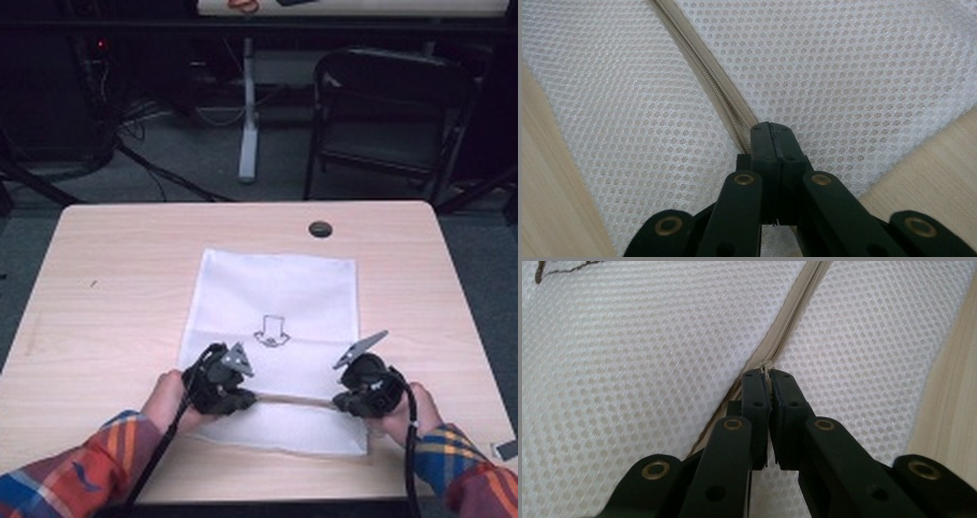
Query: What is the depth value of the zipper @ (796, 309)?
Result: 4.8 in
Query: How far does the spot at pixel (755, 287) lie from the point of view of this shot?
Result: 5.0 in
Query: Give the depth of the spot at pixel (776, 451) relative to the camera.
Result: 3.3 in
Query: Measure how far the spot at pixel (791, 327) and the zipper @ (796, 309) are from each other.
Result: 0.4 in
